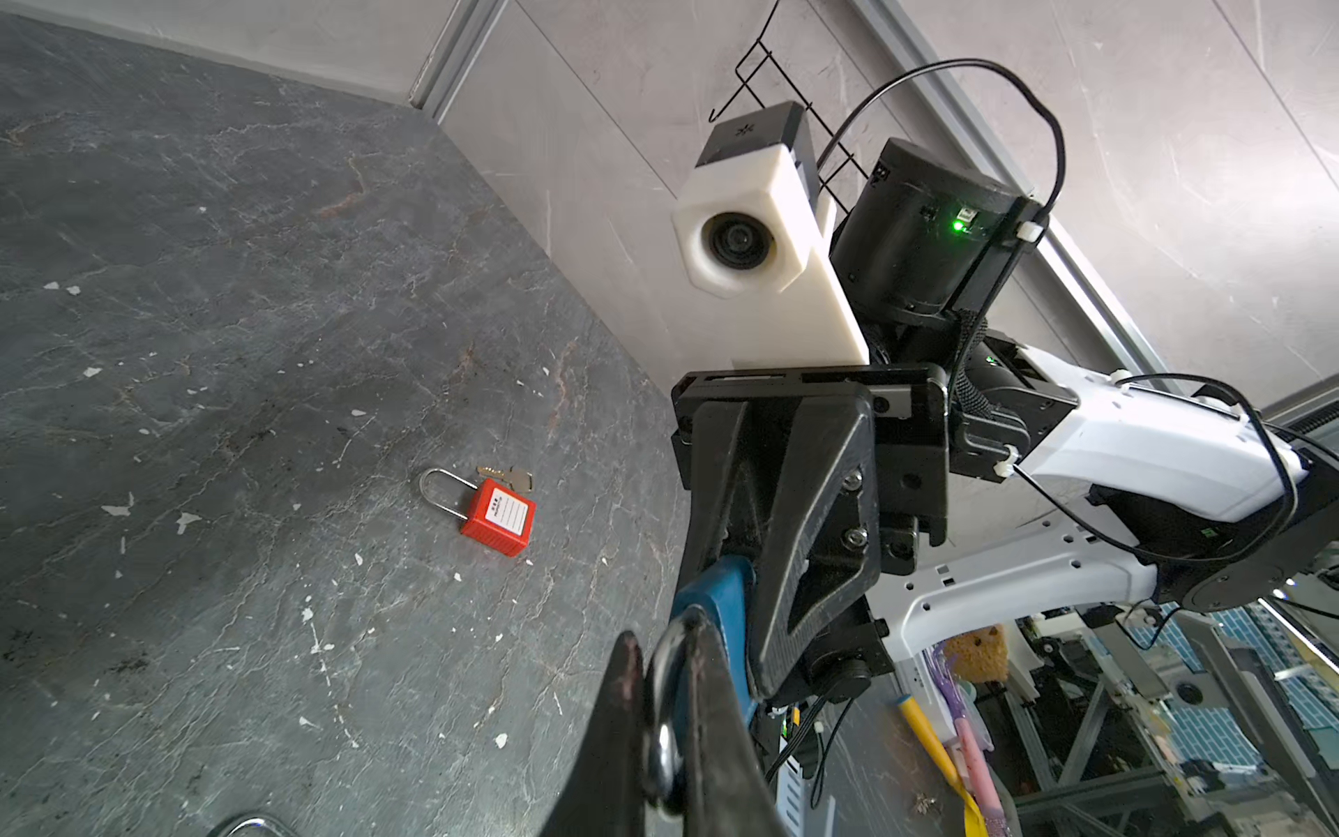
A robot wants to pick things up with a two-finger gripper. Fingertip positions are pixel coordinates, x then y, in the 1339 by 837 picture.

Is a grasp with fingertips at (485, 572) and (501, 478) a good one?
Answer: Yes

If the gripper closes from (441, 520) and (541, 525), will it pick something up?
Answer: Yes

